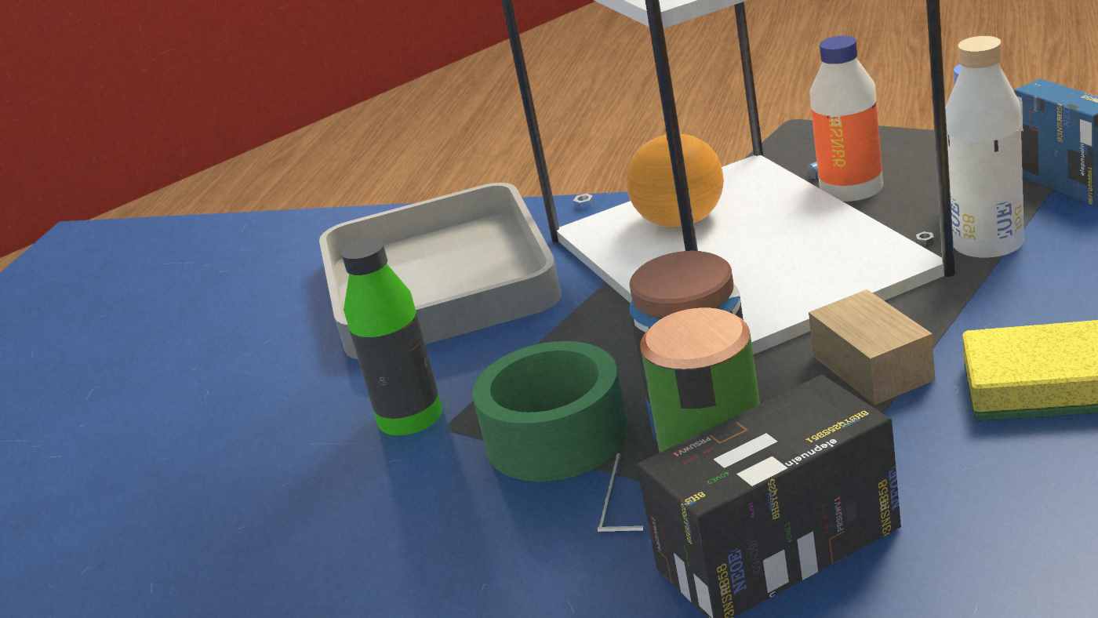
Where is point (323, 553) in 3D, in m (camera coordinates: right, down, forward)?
(-0.148, 0.161, 0.938)

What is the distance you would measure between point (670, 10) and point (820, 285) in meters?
0.283

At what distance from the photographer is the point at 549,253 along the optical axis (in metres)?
1.178

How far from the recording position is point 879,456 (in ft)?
2.688

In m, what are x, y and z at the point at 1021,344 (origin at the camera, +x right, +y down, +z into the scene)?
(0.313, 0.024, 0.944)

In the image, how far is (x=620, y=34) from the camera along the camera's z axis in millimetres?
4540

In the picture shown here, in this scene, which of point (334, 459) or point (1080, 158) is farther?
point (1080, 158)

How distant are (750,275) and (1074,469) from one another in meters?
0.328

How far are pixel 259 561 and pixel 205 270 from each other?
47.9 centimetres

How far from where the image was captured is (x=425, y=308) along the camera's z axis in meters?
1.138

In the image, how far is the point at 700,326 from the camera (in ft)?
2.812

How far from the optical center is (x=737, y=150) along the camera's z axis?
11.832 feet

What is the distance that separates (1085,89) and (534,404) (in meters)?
2.906

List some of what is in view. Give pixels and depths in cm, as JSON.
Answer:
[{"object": "box", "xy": [771, 496], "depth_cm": 79.0}, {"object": "tray", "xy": [454, 260], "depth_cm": 126.7}]

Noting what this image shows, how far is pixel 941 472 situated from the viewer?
2.919 ft

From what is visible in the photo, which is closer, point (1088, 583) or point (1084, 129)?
point (1088, 583)

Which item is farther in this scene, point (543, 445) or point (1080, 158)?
point (1080, 158)

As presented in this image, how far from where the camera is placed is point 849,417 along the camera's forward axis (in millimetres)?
820
